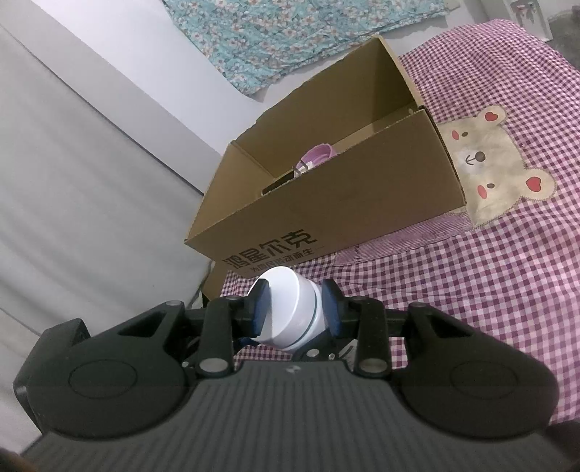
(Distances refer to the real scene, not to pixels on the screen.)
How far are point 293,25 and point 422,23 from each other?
0.68 m

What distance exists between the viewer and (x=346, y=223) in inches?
10.76

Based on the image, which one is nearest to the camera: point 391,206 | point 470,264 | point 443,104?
point 470,264

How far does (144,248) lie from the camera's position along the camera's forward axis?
1.12 meters

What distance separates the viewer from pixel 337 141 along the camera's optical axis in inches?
17.80

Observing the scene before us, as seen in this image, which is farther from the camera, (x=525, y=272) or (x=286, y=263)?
(x=286, y=263)

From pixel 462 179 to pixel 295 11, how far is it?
51.64 inches

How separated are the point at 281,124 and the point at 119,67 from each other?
93.3cm

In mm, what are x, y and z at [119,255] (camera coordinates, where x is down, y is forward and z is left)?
(129, 1025, 792)

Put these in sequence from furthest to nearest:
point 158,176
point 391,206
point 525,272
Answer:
point 158,176 > point 391,206 > point 525,272

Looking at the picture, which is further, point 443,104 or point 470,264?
point 443,104

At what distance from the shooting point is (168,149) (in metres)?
1.12

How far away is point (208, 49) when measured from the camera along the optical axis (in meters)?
1.24

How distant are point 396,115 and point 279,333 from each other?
37.6cm

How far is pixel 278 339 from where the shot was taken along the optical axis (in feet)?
0.41

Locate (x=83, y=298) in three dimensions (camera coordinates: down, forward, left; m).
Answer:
(0.299, 0.842, 0.887)

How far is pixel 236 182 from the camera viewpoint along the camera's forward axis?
1.477ft

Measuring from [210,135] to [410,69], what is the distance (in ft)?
2.93

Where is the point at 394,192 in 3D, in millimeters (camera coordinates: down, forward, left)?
(-31, 232, -88)

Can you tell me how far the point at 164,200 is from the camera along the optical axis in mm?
1225

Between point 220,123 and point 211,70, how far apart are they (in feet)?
1.30

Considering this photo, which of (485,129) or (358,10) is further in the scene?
(358,10)

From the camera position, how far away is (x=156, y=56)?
38.42 inches
